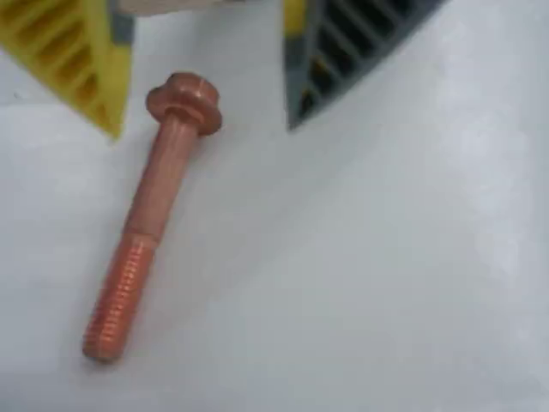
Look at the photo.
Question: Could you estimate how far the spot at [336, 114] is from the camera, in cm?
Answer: Approximately 18.5cm

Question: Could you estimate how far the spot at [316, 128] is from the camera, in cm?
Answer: Approximately 18.7cm

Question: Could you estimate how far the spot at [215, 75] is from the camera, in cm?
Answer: Approximately 17.8cm

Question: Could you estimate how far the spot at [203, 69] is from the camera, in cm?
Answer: Approximately 17.7cm

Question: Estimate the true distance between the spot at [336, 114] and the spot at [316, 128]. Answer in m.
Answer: Approximately 0.011m

